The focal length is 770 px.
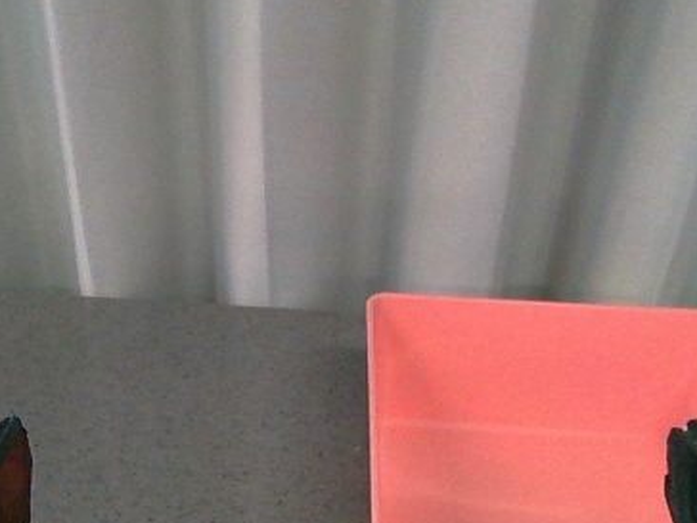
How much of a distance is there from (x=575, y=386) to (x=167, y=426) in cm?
28.4

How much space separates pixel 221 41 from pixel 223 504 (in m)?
0.340

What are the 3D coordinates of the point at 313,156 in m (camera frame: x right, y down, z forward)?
(-0.030, -0.086, 0.629)

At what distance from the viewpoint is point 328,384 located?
0.583 metres

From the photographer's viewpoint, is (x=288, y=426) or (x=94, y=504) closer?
(x=94, y=504)

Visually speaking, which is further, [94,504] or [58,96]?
[58,96]

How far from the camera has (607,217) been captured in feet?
2.155

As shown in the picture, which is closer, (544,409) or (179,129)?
(544,409)

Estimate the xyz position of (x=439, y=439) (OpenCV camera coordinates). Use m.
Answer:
(0.061, 0.123, 0.532)

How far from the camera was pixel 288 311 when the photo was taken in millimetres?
673

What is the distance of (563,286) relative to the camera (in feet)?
2.317

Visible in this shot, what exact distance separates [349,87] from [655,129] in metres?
0.236

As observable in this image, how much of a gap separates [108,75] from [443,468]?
0.391 m

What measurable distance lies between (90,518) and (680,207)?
1.626 feet

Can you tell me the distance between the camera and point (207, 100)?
614 millimetres

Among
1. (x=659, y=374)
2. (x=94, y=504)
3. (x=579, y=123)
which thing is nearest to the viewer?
(x=94, y=504)

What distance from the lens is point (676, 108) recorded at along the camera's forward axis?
59.3 cm

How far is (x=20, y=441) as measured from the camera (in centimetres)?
9.1

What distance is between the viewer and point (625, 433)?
21.63 inches

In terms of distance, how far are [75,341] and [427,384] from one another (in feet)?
0.958

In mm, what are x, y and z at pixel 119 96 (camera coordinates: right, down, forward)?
(-186, -134, 606)

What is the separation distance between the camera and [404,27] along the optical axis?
0.587m

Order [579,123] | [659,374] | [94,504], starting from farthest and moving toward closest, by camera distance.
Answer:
[579,123] → [659,374] → [94,504]
